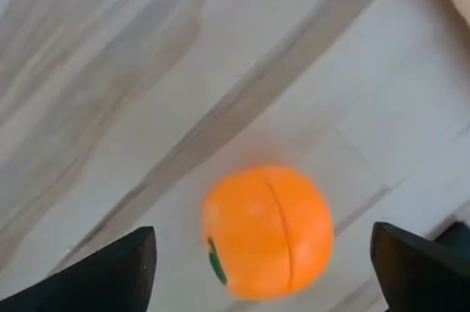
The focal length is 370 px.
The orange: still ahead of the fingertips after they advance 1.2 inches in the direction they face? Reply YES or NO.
NO
